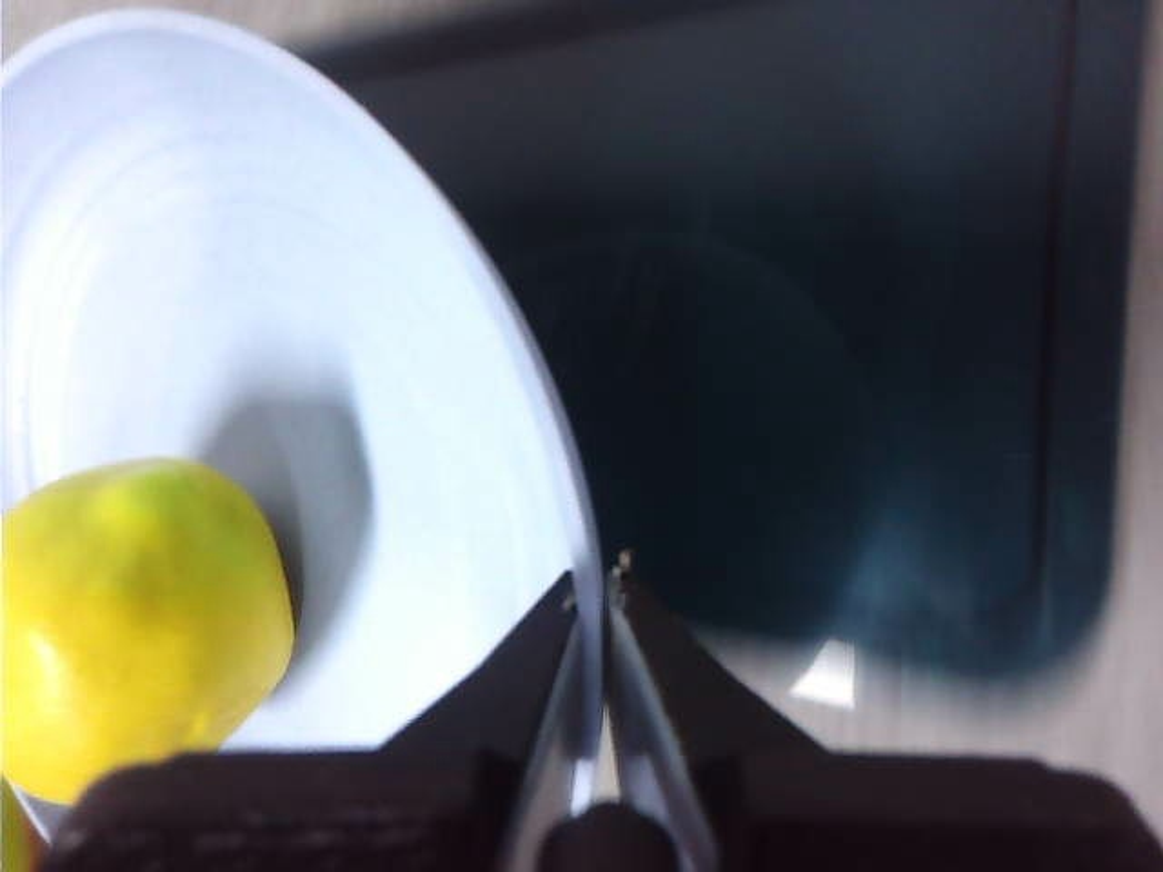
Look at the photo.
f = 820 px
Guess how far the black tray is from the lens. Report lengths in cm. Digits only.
19.2
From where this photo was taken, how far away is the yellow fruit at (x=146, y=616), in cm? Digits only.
15.9
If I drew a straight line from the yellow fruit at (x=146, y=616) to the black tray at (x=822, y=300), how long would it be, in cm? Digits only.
15.8
